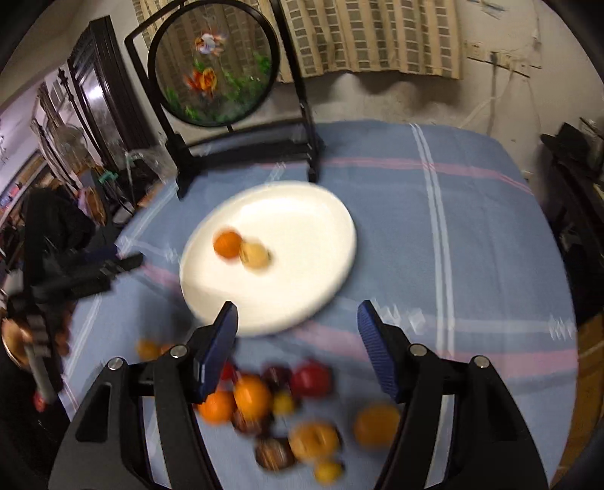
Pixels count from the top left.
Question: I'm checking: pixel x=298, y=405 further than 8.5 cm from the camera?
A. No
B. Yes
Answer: B.

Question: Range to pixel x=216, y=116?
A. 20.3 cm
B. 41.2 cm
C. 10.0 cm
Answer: B.

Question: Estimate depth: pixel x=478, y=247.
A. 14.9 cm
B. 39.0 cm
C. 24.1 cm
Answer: C.

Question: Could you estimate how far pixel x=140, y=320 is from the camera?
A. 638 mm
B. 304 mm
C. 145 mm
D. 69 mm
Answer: B.

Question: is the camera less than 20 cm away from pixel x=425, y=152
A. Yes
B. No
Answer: B.

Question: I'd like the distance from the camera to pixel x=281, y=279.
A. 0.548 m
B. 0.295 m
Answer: B.

